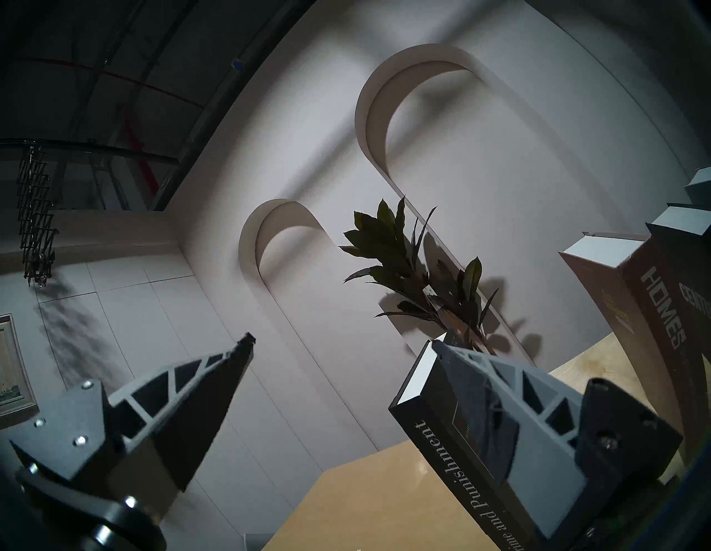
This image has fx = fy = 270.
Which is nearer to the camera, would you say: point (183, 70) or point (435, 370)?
point (435, 370)

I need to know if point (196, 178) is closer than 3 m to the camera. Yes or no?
yes

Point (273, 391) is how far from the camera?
2.06 m

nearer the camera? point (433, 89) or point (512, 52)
point (512, 52)

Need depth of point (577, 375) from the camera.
0.45 m

